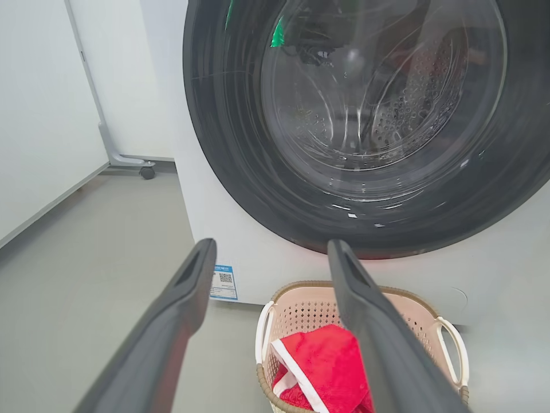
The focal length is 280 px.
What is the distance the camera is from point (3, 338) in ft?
1.827

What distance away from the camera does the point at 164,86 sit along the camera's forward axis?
39.1 cm

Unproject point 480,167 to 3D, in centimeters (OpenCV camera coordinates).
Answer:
(26.1, -5.0, 34.5)

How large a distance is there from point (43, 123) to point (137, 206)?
364 mm

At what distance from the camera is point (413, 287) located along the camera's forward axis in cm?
50.2

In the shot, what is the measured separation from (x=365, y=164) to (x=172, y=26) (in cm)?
32.0

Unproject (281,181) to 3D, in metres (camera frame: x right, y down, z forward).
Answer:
(0.012, -0.036, 0.416)

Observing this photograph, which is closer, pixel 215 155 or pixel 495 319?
pixel 215 155

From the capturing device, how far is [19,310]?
2.034ft

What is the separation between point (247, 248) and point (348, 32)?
36.5 centimetres

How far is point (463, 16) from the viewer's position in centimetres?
29.8

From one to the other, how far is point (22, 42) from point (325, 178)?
2.909 feet

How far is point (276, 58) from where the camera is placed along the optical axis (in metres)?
0.372

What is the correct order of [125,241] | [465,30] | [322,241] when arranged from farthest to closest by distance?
[125,241] → [322,241] → [465,30]

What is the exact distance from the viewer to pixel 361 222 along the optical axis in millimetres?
414

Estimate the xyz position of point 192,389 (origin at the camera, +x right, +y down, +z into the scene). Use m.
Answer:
(-0.146, 0.325, 0.475)

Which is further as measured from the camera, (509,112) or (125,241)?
(125,241)

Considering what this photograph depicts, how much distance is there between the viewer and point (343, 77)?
37.7 centimetres

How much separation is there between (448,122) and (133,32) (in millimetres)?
973

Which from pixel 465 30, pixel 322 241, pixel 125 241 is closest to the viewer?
pixel 465 30

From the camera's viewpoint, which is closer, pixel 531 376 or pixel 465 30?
pixel 465 30

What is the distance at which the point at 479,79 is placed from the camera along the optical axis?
1.089 feet

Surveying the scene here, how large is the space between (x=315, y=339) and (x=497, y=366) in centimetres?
37.8
